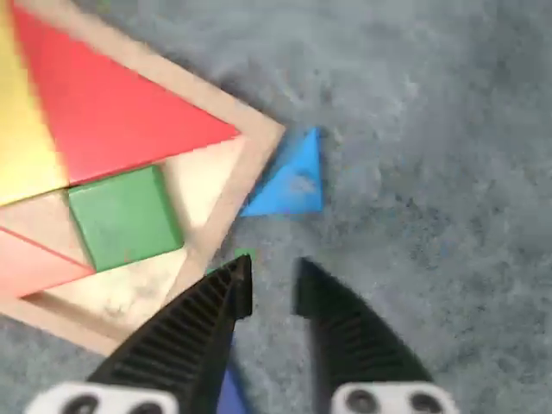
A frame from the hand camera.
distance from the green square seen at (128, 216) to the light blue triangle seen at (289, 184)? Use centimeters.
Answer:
Somewhere around 6.5 centimeters.
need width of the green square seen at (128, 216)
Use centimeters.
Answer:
It measures about 3.6 centimeters.
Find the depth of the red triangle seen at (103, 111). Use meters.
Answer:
Roughly 0.147 meters from the viewpoint.
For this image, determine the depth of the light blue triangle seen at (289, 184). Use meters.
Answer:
Around 0.161 meters.
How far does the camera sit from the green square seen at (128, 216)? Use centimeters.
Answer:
The green square seen at (128, 216) sits about 15.4 centimeters away.
